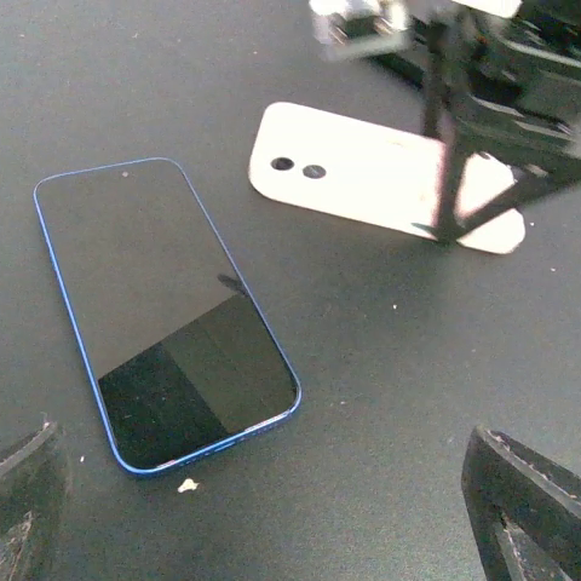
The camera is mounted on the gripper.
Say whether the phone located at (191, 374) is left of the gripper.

yes

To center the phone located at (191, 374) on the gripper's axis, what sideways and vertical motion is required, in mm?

29 millimeters to the left / 35 millimeters down

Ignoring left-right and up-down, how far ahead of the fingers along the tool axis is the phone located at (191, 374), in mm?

78 millimeters

